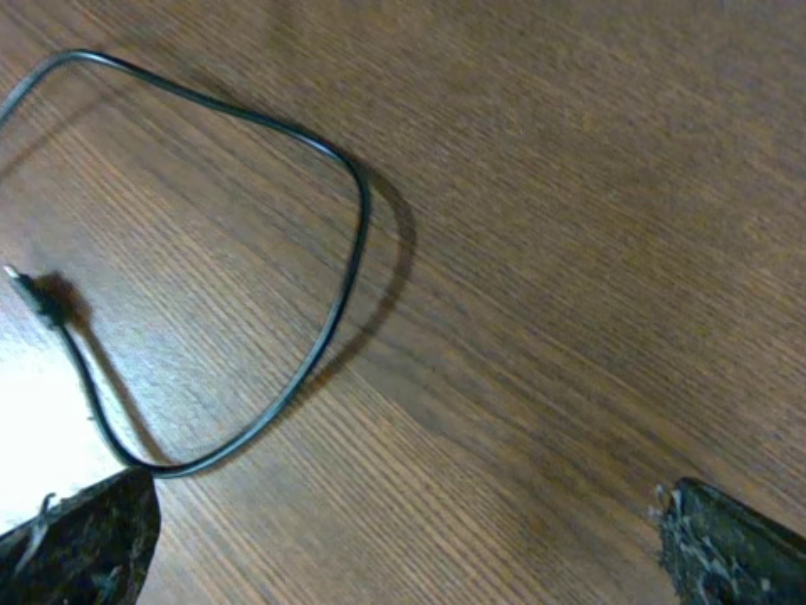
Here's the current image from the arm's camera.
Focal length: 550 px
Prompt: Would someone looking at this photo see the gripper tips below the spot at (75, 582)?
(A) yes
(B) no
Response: (B)

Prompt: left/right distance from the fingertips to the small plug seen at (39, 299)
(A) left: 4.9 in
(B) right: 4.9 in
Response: (A)

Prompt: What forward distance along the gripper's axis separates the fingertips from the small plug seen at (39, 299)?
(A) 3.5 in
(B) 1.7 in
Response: (A)

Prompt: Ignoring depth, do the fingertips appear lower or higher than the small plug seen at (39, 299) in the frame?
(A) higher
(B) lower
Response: (B)

